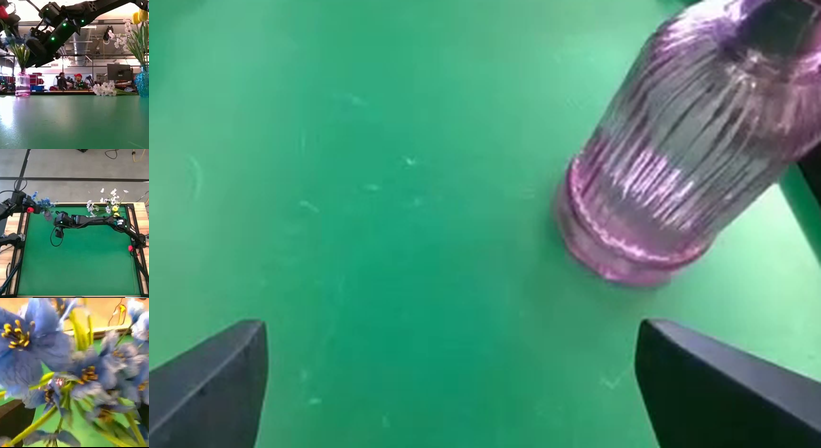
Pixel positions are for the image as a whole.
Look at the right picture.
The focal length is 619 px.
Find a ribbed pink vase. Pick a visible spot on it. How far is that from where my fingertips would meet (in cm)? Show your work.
Where the fingertips would meet: at (469, 351), depth ≈ 10.9 cm
Ribbed pink vase: at (698, 137), depth ≈ 18.7 cm
Forward = object depth − fingertip depth = 18.7 − 10.9 = 7.8 cm
Right of the fingertips ≈ 7.7 cm
Down from the fingertips ≈ -5.2 cm
Straight-line distance = √(forward² + right² + down²) = √(7.8² + 7.7² + (-5.2)²) = 12.1 cm
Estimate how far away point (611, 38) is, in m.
0.323
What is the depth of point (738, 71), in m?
0.175
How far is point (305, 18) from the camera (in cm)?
29.0
